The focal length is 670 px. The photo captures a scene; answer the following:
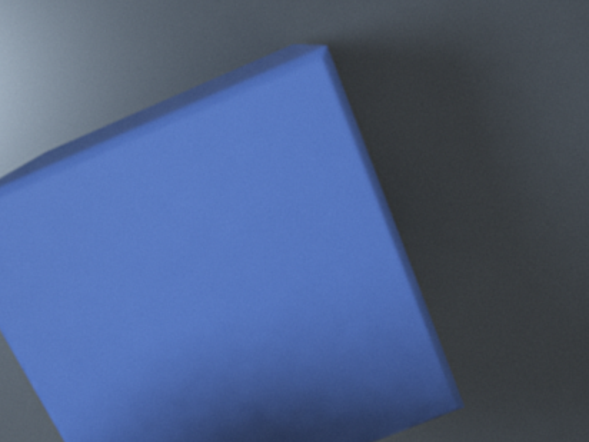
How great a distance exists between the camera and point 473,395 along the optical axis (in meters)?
0.149

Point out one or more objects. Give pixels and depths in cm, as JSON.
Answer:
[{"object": "cube", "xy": [210, 283], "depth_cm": 8.3}]

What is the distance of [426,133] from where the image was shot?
0.436 feet

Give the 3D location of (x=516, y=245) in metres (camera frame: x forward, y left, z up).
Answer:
(0.140, -0.046, -0.005)

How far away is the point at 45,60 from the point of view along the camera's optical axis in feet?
0.405

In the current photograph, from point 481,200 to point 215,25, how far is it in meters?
0.063

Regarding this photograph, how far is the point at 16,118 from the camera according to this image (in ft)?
0.412

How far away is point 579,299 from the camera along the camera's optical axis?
14.5cm

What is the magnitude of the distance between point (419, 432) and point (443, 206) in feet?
0.169

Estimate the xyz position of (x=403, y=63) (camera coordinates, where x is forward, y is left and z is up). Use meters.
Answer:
(0.129, -0.021, 0.030)

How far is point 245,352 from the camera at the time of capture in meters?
0.086

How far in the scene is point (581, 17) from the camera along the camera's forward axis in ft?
0.425

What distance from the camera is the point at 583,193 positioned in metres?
0.139
